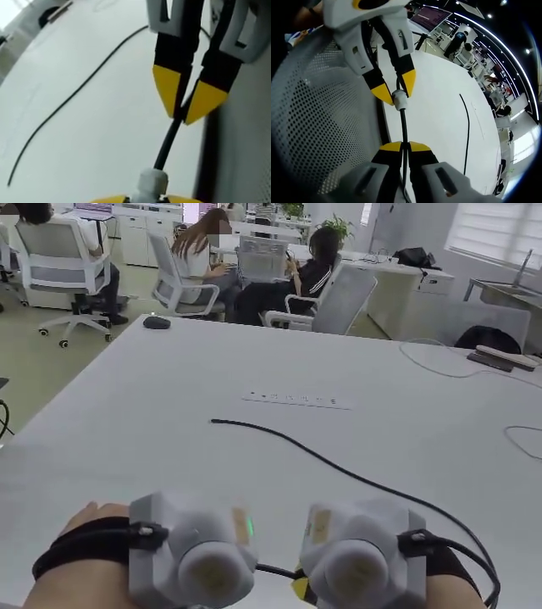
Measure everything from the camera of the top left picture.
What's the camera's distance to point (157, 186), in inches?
About 4.2 in.
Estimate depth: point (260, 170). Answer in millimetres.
About 190 mm.
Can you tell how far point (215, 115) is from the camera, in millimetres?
About 267 mm.
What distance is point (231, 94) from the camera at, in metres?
About 0.272 m.
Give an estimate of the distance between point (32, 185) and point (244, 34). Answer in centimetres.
About 45.9 cm.
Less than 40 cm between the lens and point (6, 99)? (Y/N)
N.
